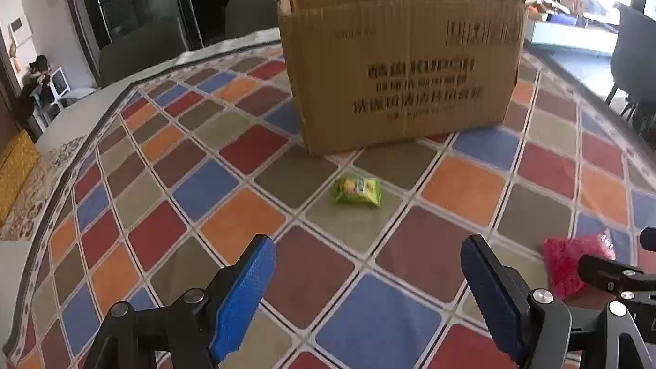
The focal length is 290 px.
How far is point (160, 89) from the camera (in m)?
0.486
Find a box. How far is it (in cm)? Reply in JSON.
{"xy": [402, 64], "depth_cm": 23.8}
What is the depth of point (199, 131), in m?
0.353
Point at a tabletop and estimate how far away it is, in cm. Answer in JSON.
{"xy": [137, 242], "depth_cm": 22.3}
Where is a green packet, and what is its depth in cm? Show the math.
Pixel: (357, 191)
Edges: (334, 187), (381, 193)
Span in pixels = √((381 − 334)² + (193 − 187)²) = 47 px
True span ≈ 4.2 cm
Distance from the camera = focal length × true span / span in pixels = 290 × 4.2 / 47 = 25.9 cm
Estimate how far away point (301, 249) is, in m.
0.222
